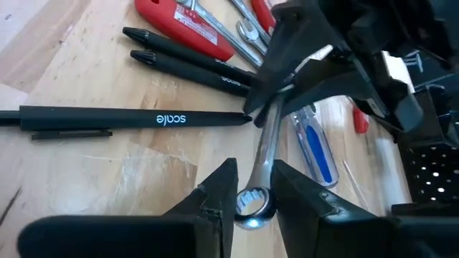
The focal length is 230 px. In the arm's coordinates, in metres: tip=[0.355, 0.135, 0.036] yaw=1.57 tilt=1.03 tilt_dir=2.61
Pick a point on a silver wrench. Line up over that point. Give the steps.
Silver wrench: pixel (267, 153)
Going straight down, the gripper lands at: (255, 169)
Gap right in the image ≈ 0.012 m
Gap up in the image ≈ 0.011 m
Image right, in the arm's axes = (cos(yaw), sin(yaw)) = (cos(1.57), sin(1.57)) = (0.001, 1.000)
Image up, in the arm's axes = (-sin(yaw), cos(yaw)) = (-1.000, 0.001)
Move = gap right × image right + gap up × image up = 0.012 × (0.001, 1.000) + 0.011 × (-1.000, 0.001) = (-0.011, 0.012) m
New position = tip + move = (0.355, 0.135) + (-0.011, 0.012) = (0.344, 0.147) m
Distance to move = √((-0.011)² + 0.012²) = 0.016 m
Already lined up (within 0.02 m)? 0.016 < 0.02, so yes
